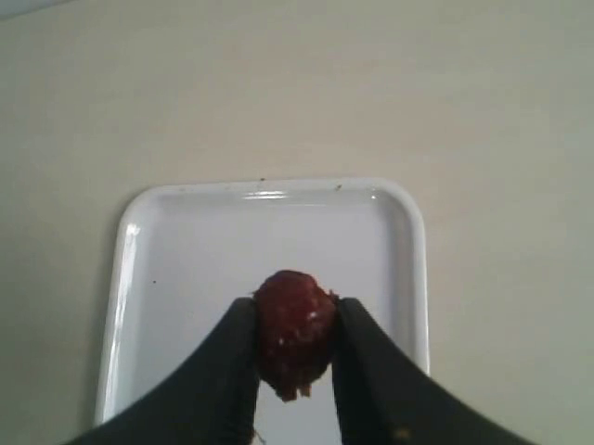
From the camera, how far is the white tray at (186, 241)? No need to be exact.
~295 millimetres
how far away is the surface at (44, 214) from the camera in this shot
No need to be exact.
~345 millimetres
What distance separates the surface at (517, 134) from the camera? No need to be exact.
~242 millimetres
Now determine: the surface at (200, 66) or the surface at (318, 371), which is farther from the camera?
The surface at (200, 66)
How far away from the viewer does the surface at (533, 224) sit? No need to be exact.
~232 millimetres
